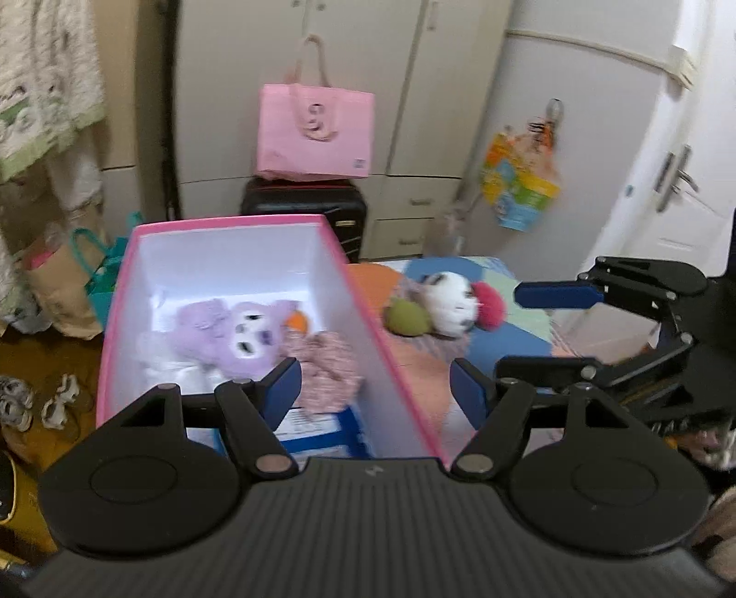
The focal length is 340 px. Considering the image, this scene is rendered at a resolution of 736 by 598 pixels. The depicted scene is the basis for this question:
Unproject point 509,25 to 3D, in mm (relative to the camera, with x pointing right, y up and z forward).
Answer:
(518, 973, 940)

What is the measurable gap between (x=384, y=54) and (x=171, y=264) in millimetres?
909

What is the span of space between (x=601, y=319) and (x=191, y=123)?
1.456 m

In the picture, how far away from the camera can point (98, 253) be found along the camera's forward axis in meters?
0.807

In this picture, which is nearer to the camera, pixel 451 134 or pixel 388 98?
pixel 388 98

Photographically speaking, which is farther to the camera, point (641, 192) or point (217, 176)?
point (217, 176)

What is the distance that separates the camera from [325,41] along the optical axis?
791mm

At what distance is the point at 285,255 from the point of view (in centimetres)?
38.5

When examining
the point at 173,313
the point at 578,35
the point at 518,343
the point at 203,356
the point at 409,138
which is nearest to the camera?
the point at 203,356

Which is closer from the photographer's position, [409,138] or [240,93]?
[240,93]

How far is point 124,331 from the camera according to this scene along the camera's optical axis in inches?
8.89

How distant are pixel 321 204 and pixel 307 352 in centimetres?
67.6

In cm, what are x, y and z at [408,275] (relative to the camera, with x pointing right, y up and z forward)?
(5.4, 1.3, 50.7)

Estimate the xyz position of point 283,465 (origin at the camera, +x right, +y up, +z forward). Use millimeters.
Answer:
(-17, -35, 59)

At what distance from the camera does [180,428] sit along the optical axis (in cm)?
6.7

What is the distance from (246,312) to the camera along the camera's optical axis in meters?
0.297

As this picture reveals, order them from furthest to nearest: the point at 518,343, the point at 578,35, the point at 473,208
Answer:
the point at 473,208 > the point at 578,35 > the point at 518,343

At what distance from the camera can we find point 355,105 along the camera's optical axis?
880mm

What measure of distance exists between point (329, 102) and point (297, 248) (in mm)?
661

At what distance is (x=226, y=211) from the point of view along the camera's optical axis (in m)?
1.036

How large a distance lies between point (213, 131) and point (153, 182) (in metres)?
0.393

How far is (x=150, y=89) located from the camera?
831mm

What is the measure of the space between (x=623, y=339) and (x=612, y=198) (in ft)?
2.764
